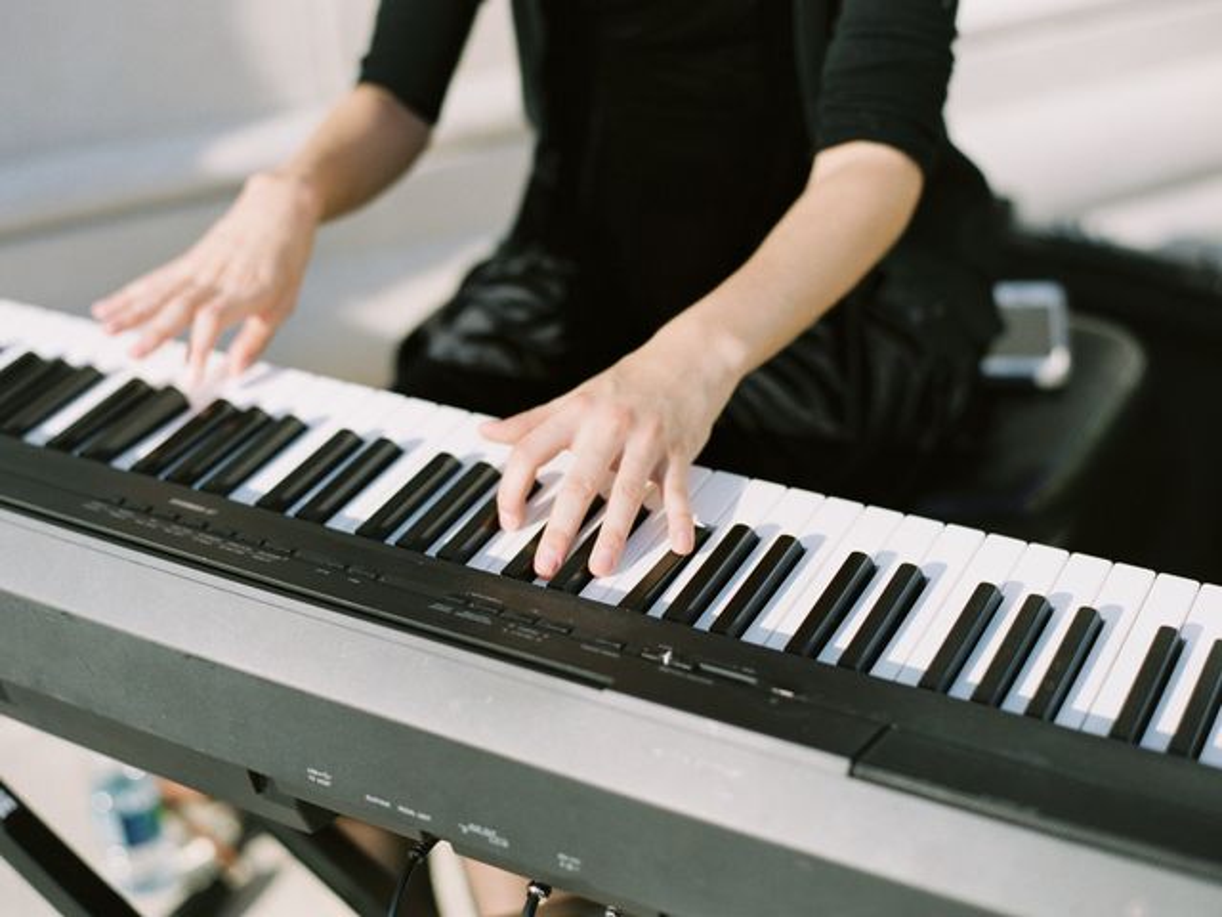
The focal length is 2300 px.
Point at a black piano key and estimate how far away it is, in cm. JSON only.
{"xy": [1148, 686], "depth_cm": 130.2}
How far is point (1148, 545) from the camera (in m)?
2.33
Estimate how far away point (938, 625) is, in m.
1.36
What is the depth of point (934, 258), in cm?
187.7
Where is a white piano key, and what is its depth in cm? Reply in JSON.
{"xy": [233, 392], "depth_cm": 162.2}
